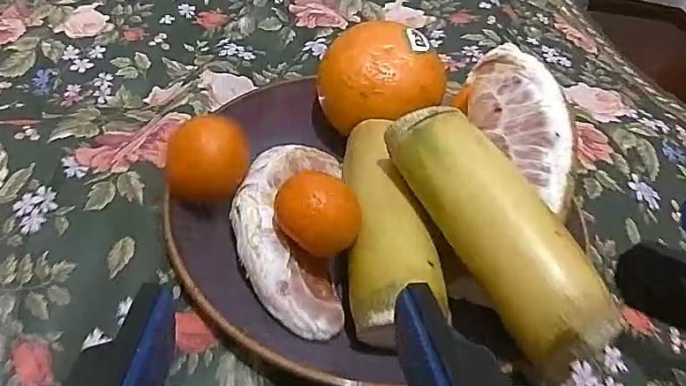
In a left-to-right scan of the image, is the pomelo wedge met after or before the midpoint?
After.
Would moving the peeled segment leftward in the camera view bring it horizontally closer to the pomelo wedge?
No.
